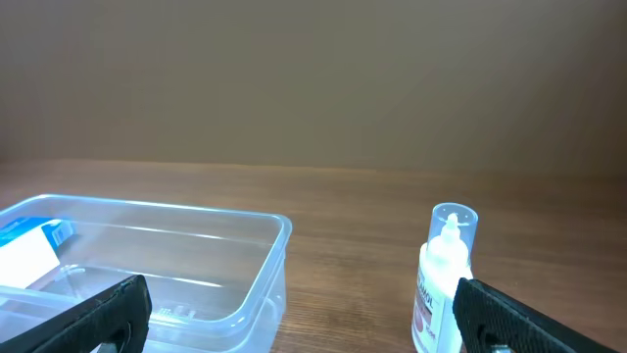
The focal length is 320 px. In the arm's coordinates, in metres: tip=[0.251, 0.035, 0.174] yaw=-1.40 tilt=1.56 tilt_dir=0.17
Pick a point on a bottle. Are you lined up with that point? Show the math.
Bottle: at (445, 250)
Going straight down, the gripper lands: below the picture
Error right in the picture ≈ 0.092 m
Error up in the picture ≈ 0.111 m
Picture right, in the arm's axes = (cos(yaw), sin(yaw)) = (cos(-1.40), sin(-1.40)) = (0.170, -0.985)
Picture up, in the arm's axes = (-sin(yaw), cos(yaw)) = (0.985, 0.170)
Move = error right × picture right + error up × picture up = 0.092 × (0.170, -0.985) + 0.111 × (0.985, 0.170) = (0.125, -0.072) m
New position = tip + move = (0.251, 0.035) + (0.125, -0.072) = (0.376, -0.037) m
Distance to move = √(0.125² + (-0.072)²) = 0.144 m
Lined up (within 0.02 m)? 0.144 ≥ 0.02, so no
